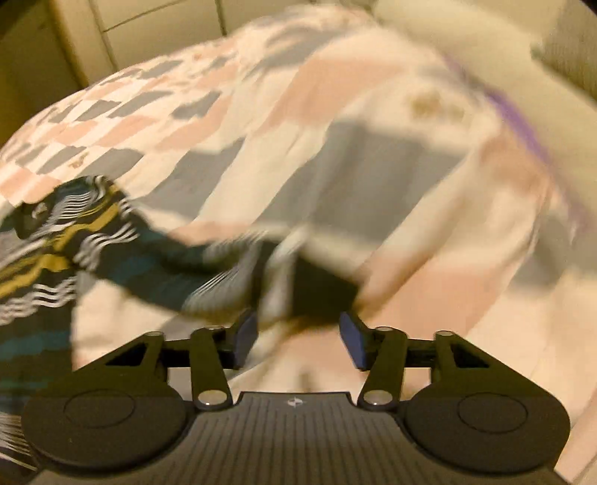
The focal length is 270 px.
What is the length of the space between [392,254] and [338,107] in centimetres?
16.6

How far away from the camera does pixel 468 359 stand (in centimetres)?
7.2

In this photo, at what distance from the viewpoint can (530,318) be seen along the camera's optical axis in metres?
0.16

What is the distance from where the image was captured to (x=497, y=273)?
0.19 meters

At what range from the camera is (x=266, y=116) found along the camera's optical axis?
12.68 inches

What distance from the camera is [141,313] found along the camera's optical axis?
0.28 metres

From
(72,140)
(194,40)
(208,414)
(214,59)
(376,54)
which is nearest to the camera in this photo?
(208,414)

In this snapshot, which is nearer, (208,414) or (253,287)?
(208,414)

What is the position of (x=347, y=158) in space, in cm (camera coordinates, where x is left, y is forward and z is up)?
(-4.8, 25.0, 8.9)

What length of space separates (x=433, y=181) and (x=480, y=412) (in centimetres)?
22.1

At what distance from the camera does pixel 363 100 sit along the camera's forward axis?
0.26 meters

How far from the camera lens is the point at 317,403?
56 mm

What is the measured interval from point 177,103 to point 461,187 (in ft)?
2.08

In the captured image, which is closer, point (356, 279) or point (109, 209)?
point (356, 279)

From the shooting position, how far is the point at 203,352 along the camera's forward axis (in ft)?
0.26

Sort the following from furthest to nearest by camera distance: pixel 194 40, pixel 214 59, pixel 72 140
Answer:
1. pixel 194 40
2. pixel 214 59
3. pixel 72 140

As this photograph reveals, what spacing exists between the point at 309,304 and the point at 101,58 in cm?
237.0

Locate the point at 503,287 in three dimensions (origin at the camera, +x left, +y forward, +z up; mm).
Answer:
(-173, 185, -30)

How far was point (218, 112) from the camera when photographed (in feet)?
1.40

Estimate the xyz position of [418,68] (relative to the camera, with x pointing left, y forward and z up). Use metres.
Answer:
(-0.153, 0.269, 0.231)

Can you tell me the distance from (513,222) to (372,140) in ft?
0.52

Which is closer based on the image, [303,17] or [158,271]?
[158,271]

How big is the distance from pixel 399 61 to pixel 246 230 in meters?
0.28
